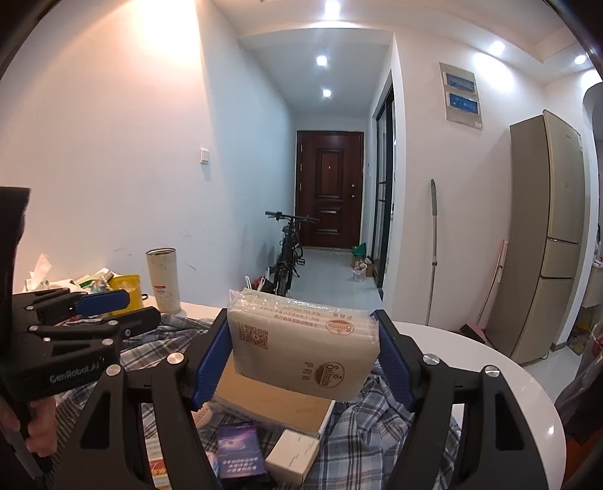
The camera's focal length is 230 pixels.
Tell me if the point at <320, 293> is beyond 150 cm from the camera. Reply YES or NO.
YES
